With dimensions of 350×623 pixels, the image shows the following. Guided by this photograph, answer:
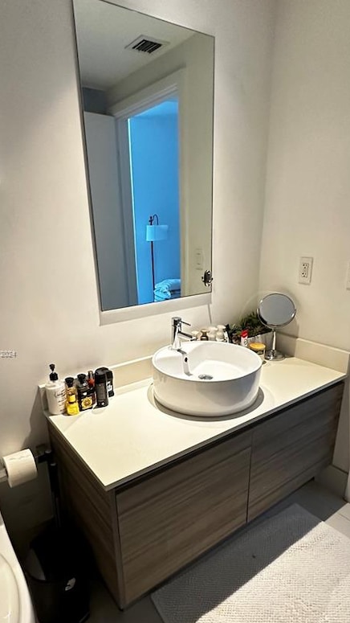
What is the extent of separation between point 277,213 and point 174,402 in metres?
1.14

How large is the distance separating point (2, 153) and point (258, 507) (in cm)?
163

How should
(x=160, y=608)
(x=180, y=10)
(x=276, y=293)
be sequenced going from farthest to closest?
(x=276, y=293), (x=180, y=10), (x=160, y=608)

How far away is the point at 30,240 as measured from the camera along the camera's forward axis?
1.28m

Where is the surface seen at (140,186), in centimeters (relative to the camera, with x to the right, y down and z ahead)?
(-14, -50, 156)

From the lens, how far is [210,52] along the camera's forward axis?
1.64 meters

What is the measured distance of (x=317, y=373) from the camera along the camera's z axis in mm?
1694

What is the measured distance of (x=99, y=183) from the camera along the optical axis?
1418 millimetres

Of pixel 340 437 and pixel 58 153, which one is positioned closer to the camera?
pixel 58 153

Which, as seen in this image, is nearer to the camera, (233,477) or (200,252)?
(233,477)

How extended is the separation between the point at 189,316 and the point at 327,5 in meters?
1.35

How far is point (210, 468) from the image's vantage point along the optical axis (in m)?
1.23

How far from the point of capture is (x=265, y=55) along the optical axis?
1825 millimetres

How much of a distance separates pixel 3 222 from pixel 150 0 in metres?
0.96

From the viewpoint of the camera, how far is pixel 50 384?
1342 mm

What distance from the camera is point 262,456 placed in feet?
4.65

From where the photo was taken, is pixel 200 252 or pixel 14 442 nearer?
pixel 14 442

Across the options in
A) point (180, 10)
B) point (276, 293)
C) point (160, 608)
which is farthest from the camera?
point (276, 293)

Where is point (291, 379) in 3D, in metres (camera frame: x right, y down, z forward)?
(0.52, 0.31, 1.63)

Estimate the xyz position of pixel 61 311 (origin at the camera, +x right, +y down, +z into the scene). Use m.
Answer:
(-0.43, 0.01, 1.38)

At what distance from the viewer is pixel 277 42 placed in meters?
1.83

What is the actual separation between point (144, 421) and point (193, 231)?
92 cm

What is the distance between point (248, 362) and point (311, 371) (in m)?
0.36
